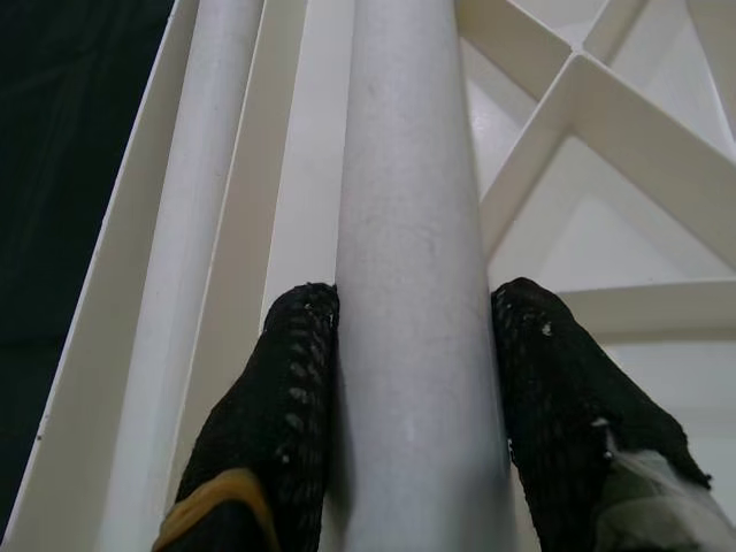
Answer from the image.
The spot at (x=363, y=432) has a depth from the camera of 0.077 metres.
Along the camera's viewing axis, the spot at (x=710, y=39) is 0.135 metres out.
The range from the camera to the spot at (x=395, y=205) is 0.097 metres.
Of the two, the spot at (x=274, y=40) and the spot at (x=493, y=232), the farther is the spot at (x=274, y=40).
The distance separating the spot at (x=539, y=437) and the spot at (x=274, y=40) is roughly 0.163 metres.
